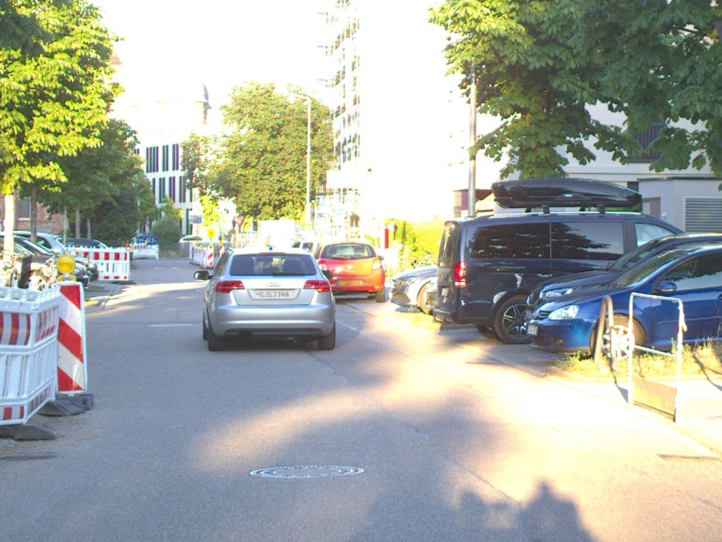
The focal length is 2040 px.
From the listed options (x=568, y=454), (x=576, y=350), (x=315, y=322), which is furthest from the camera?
(x=315, y=322)

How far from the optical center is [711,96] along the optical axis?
880 inches

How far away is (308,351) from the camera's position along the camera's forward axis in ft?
87.9

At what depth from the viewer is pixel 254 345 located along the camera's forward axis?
92.1 feet

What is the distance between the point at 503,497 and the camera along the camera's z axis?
1248cm

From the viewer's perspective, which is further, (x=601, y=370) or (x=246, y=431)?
(x=601, y=370)

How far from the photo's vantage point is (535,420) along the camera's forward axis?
58.8ft

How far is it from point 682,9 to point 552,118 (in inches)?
460

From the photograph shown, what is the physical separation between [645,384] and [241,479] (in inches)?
367

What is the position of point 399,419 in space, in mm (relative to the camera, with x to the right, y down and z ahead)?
(333, 1290, 17810)

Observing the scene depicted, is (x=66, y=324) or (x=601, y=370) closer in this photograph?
(x=66, y=324)

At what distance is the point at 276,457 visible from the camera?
48.8 ft

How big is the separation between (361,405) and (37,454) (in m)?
4.31

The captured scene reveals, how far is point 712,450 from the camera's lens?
1585 cm

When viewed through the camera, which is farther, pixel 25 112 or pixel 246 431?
pixel 25 112

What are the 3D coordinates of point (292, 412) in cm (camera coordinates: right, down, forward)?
(-62, 127, 1849)

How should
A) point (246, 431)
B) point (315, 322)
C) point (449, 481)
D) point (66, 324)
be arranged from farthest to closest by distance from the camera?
point (315, 322) > point (66, 324) > point (246, 431) > point (449, 481)

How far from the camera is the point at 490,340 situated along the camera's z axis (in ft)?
100

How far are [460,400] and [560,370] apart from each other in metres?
4.46

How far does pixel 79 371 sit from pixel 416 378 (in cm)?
464

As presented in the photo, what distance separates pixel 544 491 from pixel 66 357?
6.66 meters

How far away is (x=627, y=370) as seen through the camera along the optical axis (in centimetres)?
2299

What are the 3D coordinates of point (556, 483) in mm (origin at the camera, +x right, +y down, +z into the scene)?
(1275, 1376, 13254)
